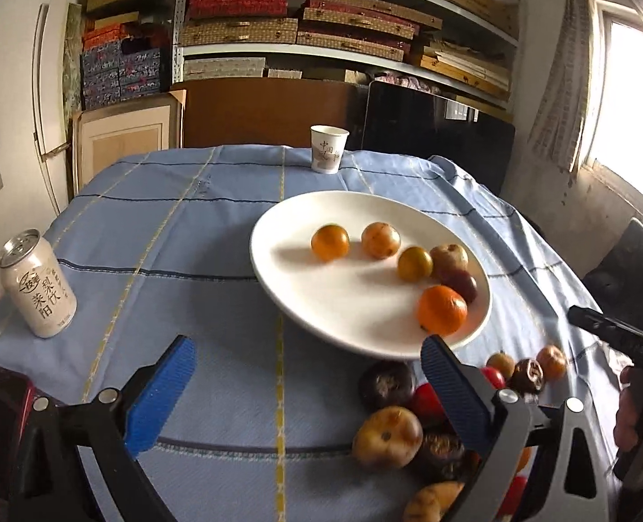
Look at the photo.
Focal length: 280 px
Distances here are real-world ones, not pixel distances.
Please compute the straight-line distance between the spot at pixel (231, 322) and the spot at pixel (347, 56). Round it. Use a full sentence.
The spot at pixel (347, 56) lies at a distance from the spot at pixel (231, 322) of about 53in.
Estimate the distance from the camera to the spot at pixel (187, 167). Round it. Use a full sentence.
The camera is separated from the spot at pixel (187, 167) by 19in.
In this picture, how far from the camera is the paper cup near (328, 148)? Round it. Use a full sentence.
The paper cup near (328, 148) has a depth from the camera of 19in.
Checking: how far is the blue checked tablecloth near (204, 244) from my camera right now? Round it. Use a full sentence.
From the viewpoint of this photo, the blue checked tablecloth near (204, 244) is 12in away.
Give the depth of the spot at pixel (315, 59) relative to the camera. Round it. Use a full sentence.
The distance between the lens and the spot at pixel (315, 59) is 45in.
